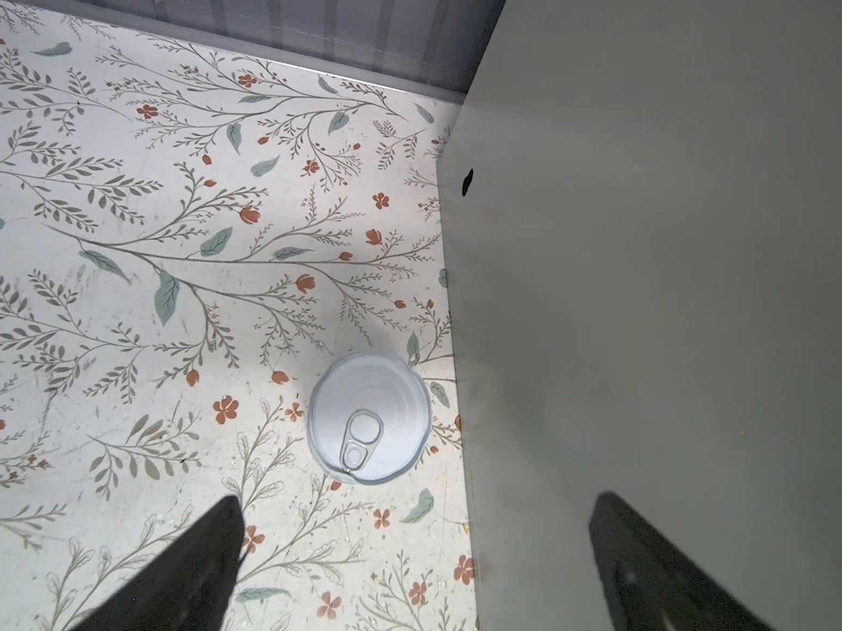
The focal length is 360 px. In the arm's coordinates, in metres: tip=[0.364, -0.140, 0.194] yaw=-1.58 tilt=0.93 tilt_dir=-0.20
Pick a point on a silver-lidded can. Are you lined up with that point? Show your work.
Silver-lidded can: pixel (368, 424)
Where the gripper would land if lowered vertically: (348, 502)
Error right in the image ≈ 0.004 m
Error up in the image ≈ 0.040 m
Image right, in the arm's axes = (cos(yaw), sin(yaw)) = (cos(-1.58), sin(-1.58)) = (-0.009, -1.000)
Image up, in the arm's axes = (-sin(yaw), cos(yaw)) = (1.000, -0.009)
Move = error right × image right + error up × image up = 0.004 × (-0.009, -1.000) + 0.040 × (1.000, -0.009) = (0.040, -0.004) m
Goal = tip + move = (0.364, -0.140) + (0.040, -0.004) = (0.404, -0.144) m
Length of the move = √(0.040² + (-0.004)²) = 0.040 m
Lined up (within 0.02 m)? 0.040 ≥ 0.02, so no
